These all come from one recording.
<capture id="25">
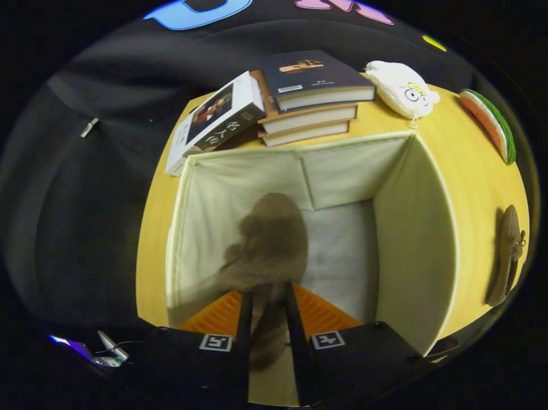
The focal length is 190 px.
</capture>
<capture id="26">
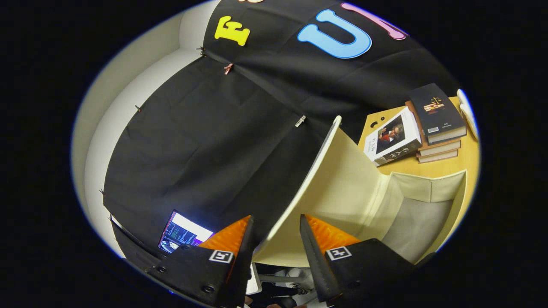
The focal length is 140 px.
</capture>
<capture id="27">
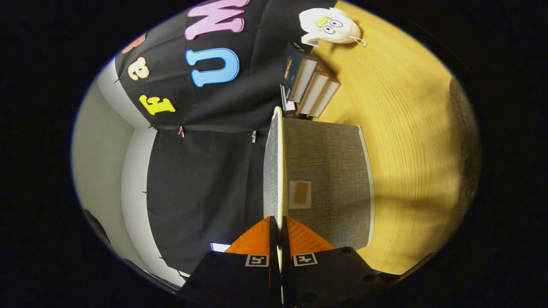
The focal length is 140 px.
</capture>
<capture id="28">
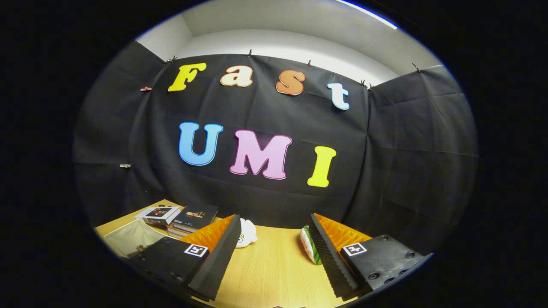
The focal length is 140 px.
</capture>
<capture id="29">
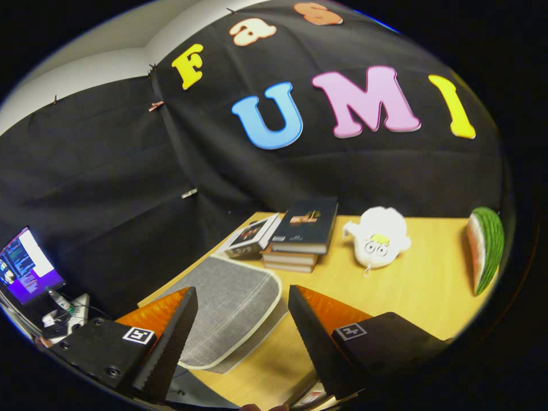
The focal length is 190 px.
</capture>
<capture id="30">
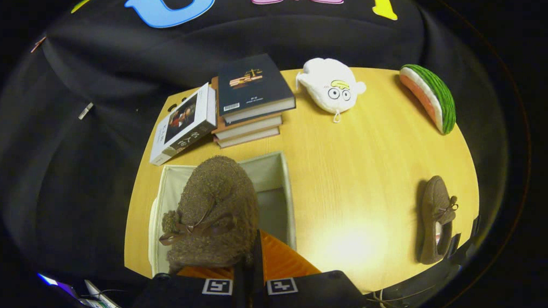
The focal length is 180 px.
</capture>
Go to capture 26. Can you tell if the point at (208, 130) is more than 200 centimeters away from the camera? no
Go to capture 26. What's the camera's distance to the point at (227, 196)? 79.3 centimeters or so.
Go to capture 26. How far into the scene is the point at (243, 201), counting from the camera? The camera is 82.0 centimeters from the point at (243, 201).
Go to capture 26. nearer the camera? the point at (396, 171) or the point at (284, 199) The point at (396, 171) is closer.
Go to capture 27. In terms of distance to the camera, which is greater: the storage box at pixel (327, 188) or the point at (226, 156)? The farther one is the point at (226, 156).
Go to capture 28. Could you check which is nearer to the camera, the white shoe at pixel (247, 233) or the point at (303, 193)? I'd say the white shoe at pixel (247, 233).
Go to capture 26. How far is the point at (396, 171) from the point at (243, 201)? Roughly 81.8 centimeters in a straight line.
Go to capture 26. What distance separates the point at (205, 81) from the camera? It's roughly 80.6 centimeters from the lens.
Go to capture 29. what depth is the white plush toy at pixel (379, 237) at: I'd estimate 41.4 centimeters.
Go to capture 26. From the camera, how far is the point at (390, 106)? About 51.8 centimeters from the camera.
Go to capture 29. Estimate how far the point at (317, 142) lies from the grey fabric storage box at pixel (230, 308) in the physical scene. Around 72.6 centimeters, point to point.
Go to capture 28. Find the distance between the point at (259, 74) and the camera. 86.7 centimeters.
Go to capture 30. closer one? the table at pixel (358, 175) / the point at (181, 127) The table at pixel (358, 175) is closest.
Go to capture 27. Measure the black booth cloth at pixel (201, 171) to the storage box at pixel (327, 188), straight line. ~112.8 centimeters
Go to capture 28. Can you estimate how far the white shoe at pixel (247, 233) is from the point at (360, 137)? Estimated: 111.5 centimeters.
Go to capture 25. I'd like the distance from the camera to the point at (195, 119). Around 37.4 centimeters.
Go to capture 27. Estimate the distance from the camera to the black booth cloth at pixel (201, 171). Looks like 105.2 centimeters.
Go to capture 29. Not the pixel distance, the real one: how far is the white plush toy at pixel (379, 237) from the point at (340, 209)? About 41.5 centimeters, straight-line.
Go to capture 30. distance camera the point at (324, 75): Close to 40.8 centimeters.
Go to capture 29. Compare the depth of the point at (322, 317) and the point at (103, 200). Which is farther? The point at (103, 200) lies farther out.
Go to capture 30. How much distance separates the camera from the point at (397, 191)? Around 32.7 centimeters.
